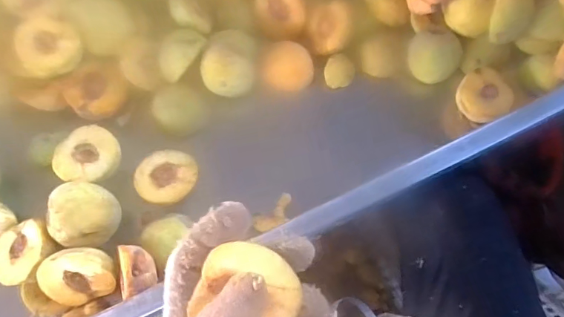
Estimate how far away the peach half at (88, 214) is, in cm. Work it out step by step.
Opposite edges: (46, 214), (122, 214)
Physical size ≈ 7.3 cm
Size in pixels = 122 − 46 = 76 px
Focal length ≈ 430 px
Depth = focal length × physical size ÷ size in pixels = 430 × 7.3 ÷ 76 = 41.3 cm
